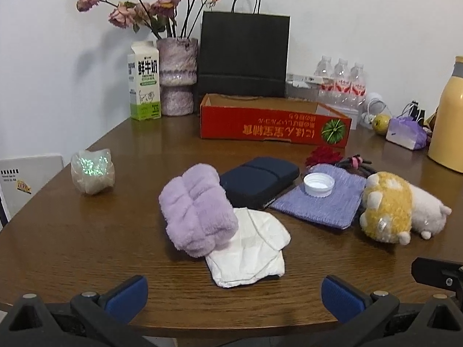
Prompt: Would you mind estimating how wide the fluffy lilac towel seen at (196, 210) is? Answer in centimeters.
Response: ~5.2cm

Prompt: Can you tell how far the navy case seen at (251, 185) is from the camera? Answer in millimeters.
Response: ~313mm

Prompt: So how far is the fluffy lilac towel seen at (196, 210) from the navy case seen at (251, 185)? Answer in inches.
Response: ~4.4in

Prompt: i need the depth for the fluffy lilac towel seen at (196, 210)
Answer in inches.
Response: ~8.5in

